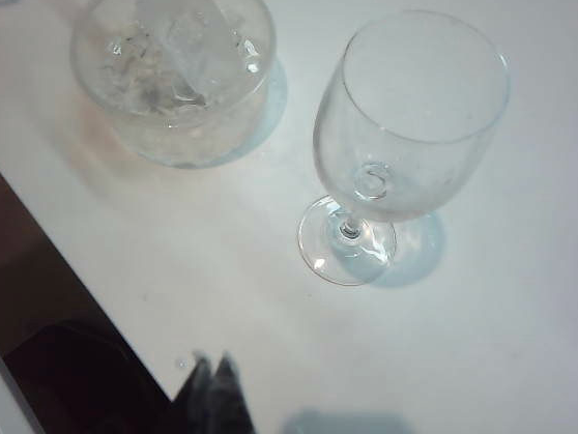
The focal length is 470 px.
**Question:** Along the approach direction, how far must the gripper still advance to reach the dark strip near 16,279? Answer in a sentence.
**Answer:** Counting only the direction the gripper points, the dark strip near 16,279 is ahead of the jaw tips by 23.3 centimeters.

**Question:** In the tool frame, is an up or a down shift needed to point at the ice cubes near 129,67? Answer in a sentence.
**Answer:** In the end effector's frame, the vertical direction toward the ice cubes near 129,67 is down.

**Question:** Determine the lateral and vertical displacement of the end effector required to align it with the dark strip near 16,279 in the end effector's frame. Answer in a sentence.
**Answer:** The sideways and vertical offset from the gripper's axis to the dark strip near 16,279 is 20.2 centimeters to the left and 19.6 centimeters down.

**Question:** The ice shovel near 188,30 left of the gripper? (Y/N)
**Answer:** Y.

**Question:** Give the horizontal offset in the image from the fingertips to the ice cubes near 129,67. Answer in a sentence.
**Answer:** The sideways correction needed to align the end effector with the ice cubes near 129,67 is 11.1 centimeters to the left.

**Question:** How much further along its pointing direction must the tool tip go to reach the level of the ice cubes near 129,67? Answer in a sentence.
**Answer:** The remaining forward travel before the fingers are even with the ice cubes near 129,67 is 33.7 centimeters.

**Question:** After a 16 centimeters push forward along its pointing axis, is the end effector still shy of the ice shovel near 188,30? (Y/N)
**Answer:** Y.

